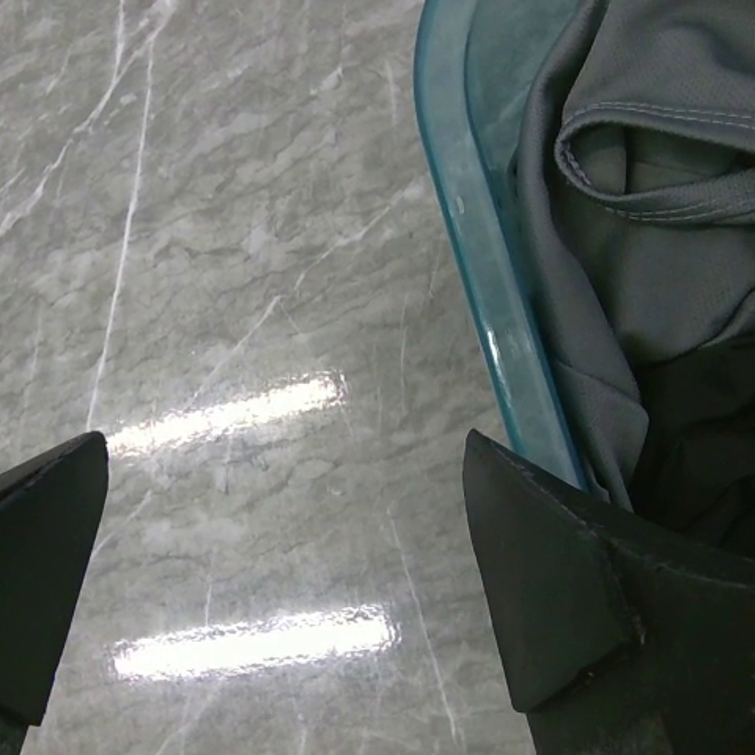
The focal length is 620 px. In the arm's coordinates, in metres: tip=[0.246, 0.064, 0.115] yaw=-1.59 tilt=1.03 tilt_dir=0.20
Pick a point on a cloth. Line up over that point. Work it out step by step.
Cloth: at (656, 148)
Spot straight below the gripper: (382, 449)
Error right in the image ≈ 0.094 m
Error up in the image ≈ 0.087 m
Image right, in the arm's axes = (cos(yaw), sin(yaw)) = (cos(-1.59), sin(-1.59)) = (-0.019, -1.000)
Image up, in the arm's axes = (-sin(yaw), cos(yaw)) = (1.000, -0.019)
Move = error right × image right + error up × image up = 0.094 × (-0.019, -1.000) + 0.087 × (1.000, -0.019) = (0.085, -0.096) m
Goal = tip + move = (0.246, 0.064) + (0.085, -0.096) = (0.331, -0.032) m
Length of the move = √(0.085² + (-0.096)²) = 0.128 m
Already lined up (within 0.02 m)? 0.128 ≥ 0.02, so no
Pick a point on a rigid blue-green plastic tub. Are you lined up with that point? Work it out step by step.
Rigid blue-green plastic tub: at (482, 47)
Spot straight below the gripper: (382, 449)
Error right in the image ≈ 0.048 m
Error up in the image ≈ 0.119 m
Image right, in the arm's axes = (cos(yaw), sin(yaw)) = (cos(-1.59), sin(-1.59)) = (-0.019, -1.000)
Image up, in the arm's axes = (-sin(yaw), cos(yaw)) = (1.000, -0.019)
Move = error right × image right + error up × image up = 0.048 × (-0.019, -1.000) + 0.119 × (1.000, -0.019) = (0.118, -0.050) m
Goal = tip + move = (0.246, 0.064) + (0.118, -0.050) = (0.364, 0.014) m
Length of the move = √(0.118² + (-0.050)²) = 0.128 m
Lined up (within 0.02 m)? 0.128 ≥ 0.02, so no
